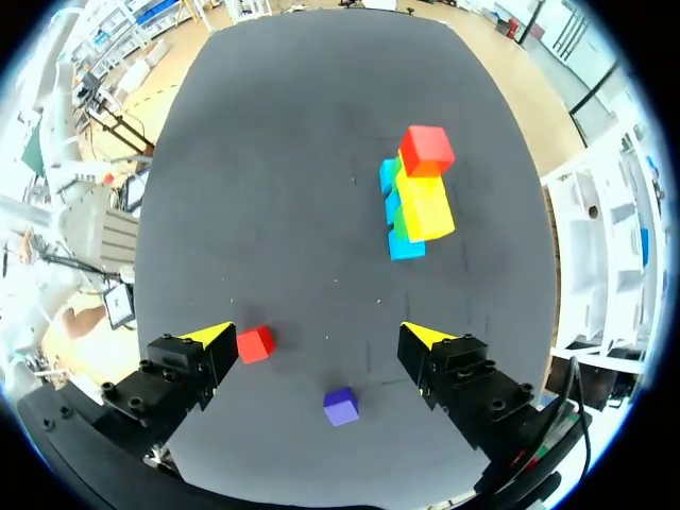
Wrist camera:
A straight line from the purple cube seen at (341, 405) to the loose red cube seen at (255, 343) would be 11.0 cm long.
Given the purple cube seen at (341, 405) and the surface at (506, 198), the farther one from the lens is the surface at (506, 198).
In the comparison between the surface at (292, 173) and the loose red cube seen at (255, 343), the closer to the camera is the loose red cube seen at (255, 343).
As the crow flies, the surface at (385, 340) to the surface at (506, 198) is 26.1 cm.
Comparing how far the surface at (385, 340) and the surface at (412, 335) are from the camera, the nearer is the surface at (412, 335).
